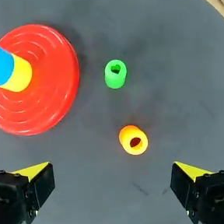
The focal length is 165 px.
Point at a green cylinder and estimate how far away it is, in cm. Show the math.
Location: (114, 73)
Endpoints: (104, 74), (126, 74)
Apparent size = 126 - 104 = 22 px
True size ≈ 2.4 cm
Depth = focal length × true size / apparent size = 165 × 2.4 / 22 = 18.0 cm
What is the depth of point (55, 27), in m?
0.230
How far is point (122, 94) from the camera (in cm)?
23.1
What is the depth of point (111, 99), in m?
0.230
